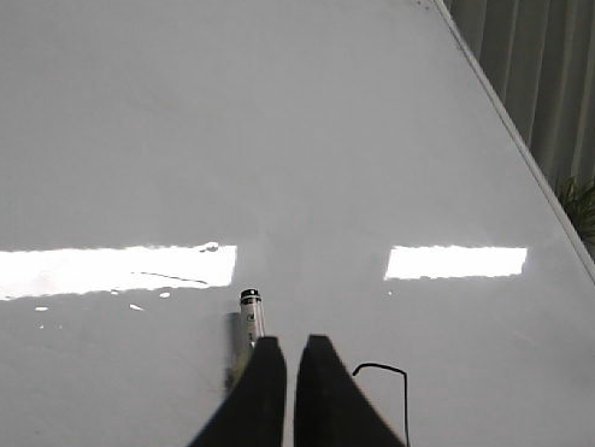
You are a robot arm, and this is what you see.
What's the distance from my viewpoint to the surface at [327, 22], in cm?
67.8cm.
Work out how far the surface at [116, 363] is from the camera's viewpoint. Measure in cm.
35.9cm.
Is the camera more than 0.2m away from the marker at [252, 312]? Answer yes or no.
Yes.
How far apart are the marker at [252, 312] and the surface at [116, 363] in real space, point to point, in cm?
9.5cm.
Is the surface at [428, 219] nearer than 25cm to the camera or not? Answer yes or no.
No.
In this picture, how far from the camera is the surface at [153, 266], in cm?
40.5cm.
